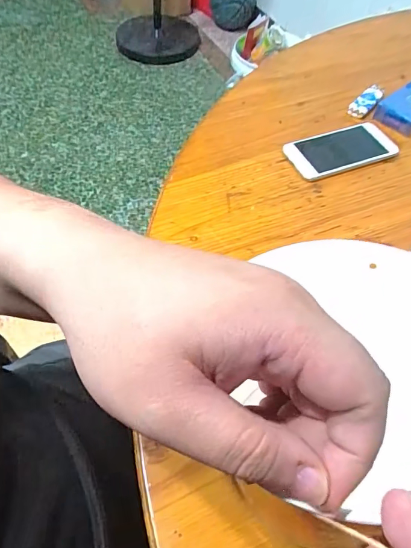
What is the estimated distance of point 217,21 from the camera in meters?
2.16

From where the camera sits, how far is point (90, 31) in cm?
220.6

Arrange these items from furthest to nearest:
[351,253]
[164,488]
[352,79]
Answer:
[352,79], [164,488], [351,253]

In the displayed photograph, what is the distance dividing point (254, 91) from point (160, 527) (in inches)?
21.02

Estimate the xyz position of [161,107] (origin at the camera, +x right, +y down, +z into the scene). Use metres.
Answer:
(-0.192, -0.728, 1.857)

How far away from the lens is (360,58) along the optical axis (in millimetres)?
656

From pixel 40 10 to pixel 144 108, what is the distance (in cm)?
110.6

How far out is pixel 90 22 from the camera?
2.26 metres

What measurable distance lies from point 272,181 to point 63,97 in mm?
1692

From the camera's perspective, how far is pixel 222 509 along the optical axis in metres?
0.29

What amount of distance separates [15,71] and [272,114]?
194.3cm

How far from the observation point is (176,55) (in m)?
2.00

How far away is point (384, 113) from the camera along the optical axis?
1.816 feet

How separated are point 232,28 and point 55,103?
102.7cm

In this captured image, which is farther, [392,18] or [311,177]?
[392,18]

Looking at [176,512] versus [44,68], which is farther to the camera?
[44,68]

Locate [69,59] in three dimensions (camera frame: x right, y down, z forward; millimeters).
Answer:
(-650, -1016, 2019)

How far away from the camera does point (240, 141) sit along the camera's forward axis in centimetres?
51.9

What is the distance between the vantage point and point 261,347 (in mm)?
133

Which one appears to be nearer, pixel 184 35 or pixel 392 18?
pixel 392 18

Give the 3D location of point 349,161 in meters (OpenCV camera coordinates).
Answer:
(0.171, -0.133, 0.503)

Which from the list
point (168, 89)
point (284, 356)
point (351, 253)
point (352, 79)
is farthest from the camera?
point (168, 89)

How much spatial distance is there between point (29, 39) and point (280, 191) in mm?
2223
